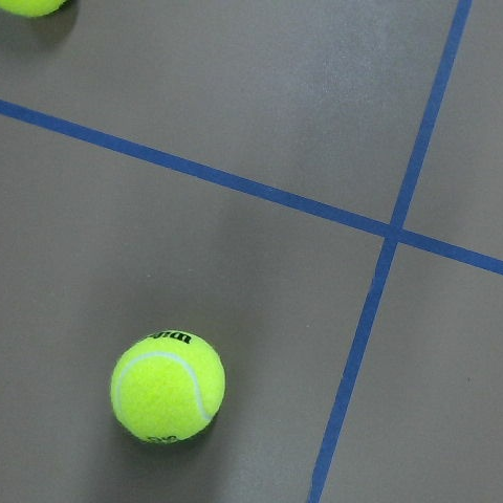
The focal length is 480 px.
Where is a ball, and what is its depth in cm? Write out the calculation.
Pixel: (167, 383)
Endpoints: (110, 386), (224, 386)
Size in pixels = 224 − 110 = 114 px
True size ≈ 6.7 cm
Distance = focal length × true size ÷ size in pixels = 480 × 6.7 ÷ 114 = 28.2 cm
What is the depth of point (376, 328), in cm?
34.7
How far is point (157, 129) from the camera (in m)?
0.354
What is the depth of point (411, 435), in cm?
34.2
